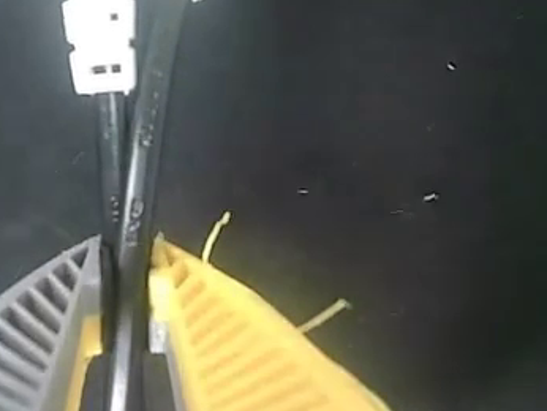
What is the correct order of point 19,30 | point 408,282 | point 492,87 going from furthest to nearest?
point 408,282 > point 492,87 > point 19,30

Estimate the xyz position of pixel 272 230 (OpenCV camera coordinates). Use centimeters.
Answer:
(0.0, 0.7, 20.9)

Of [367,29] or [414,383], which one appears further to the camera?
[414,383]

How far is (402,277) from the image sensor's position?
8.85 inches

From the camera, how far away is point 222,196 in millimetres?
201

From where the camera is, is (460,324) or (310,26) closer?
(310,26)

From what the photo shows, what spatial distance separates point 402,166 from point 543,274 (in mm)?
61

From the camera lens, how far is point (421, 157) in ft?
0.671

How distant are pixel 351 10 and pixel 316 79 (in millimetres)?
19

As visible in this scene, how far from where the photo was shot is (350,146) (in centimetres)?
19.9

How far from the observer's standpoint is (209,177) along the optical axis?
198 millimetres

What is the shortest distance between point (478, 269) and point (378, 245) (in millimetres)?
33

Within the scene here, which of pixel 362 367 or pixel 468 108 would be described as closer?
pixel 468 108

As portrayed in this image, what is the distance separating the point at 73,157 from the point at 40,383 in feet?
0.347

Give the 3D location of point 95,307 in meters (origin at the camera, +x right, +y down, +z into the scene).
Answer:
(-0.028, 0.016, 0.114)

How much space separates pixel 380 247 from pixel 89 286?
121mm

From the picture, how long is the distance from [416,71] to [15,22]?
0.103 meters

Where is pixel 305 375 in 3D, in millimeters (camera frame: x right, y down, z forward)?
(4, 22, 97)

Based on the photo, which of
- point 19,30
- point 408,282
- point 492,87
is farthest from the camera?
point 408,282

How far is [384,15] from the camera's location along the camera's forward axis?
0.598 feet

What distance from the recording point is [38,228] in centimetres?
19.7

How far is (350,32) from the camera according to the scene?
0.183 meters

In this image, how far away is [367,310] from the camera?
0.752 ft
